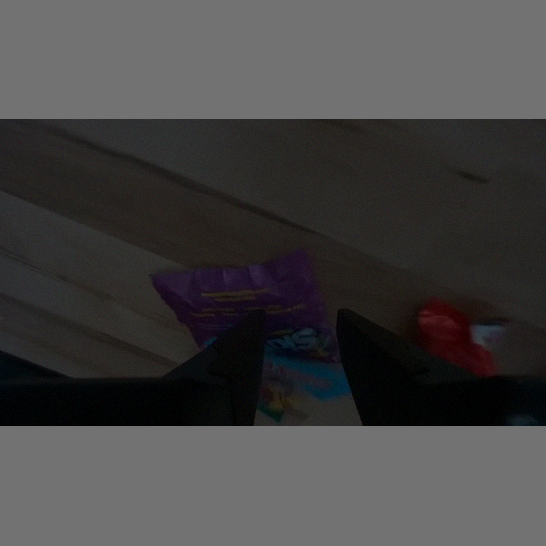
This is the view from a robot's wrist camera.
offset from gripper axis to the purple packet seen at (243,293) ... 27 mm left, then 0 mm up
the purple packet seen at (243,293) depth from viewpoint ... 132 mm
